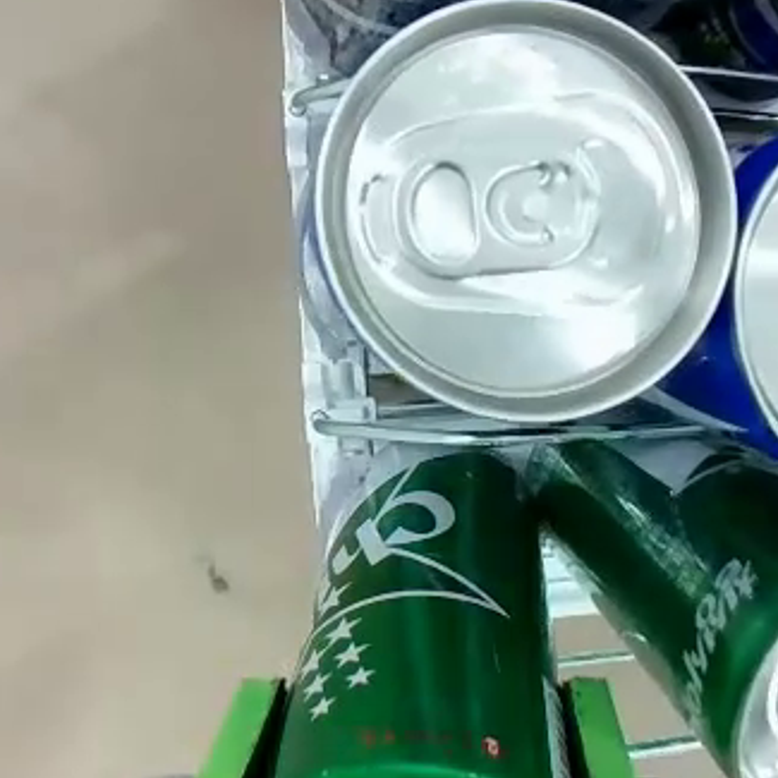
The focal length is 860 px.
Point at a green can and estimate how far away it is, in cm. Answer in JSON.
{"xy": [412, 702], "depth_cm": 11.3}
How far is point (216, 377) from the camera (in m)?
0.24
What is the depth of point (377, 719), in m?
0.11
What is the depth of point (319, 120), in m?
0.22
